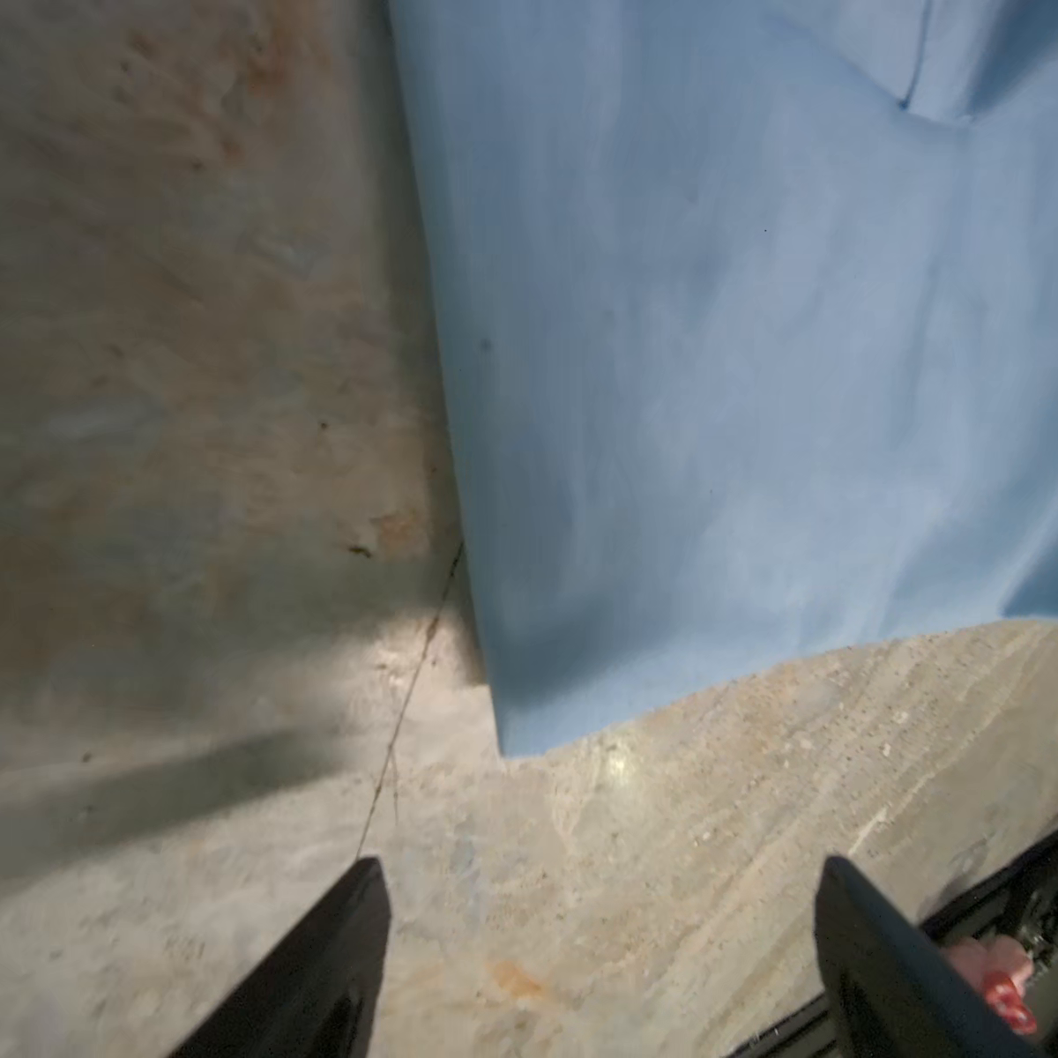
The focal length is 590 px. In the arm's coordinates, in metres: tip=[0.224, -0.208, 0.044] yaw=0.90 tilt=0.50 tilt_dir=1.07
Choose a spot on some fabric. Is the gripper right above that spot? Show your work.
Fabric: at (875, 372)
Going straight down, the gripper lands at: (521, 759)
Offset right in the image ≈ 0.072 m
Offset up in the image ≈ 0.069 m
Image right, in the arm's axes = (cos(yaw), sin(yaw)) = (cos(0.90), sin(0.90)) = (0.622, 0.783)
Image up, in the arm's axes = (-sin(yaw), cos(yaw)) = (-0.783, 0.622)
Move = offset right × image right + offset up × image up = 0.072 × (0.622, 0.783) + 0.069 × (-0.783, 0.622) = (-0.009, 0.099) m
New position = tip + move = (0.224, -0.208) + (-0.009, 0.099) = (0.215, -0.109) m
Distance to move = √((-0.009)² + 0.099²) = 0.099 m
Lined up (within 0.02 m)? 0.099 ≥ 0.02, so no
